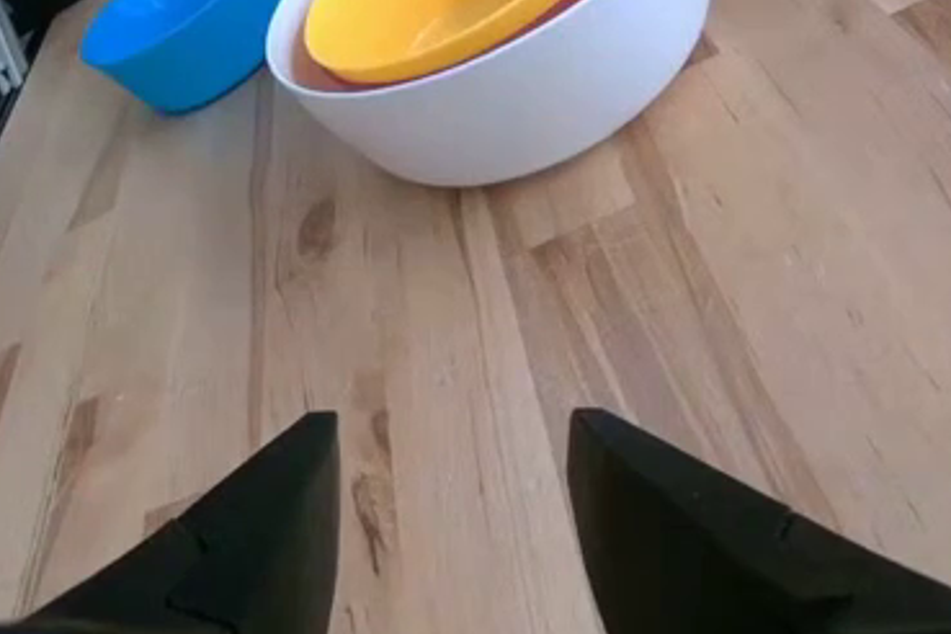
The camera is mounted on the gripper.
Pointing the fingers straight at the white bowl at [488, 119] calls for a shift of 0.022 metres right and 0.018 metres up.
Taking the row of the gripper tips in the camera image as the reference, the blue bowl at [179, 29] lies above it.
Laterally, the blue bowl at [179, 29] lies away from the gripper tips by 0.106 metres left.
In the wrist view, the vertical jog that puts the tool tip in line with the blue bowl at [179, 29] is 0.036 metres up.
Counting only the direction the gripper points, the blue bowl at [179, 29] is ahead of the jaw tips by 0.326 metres.
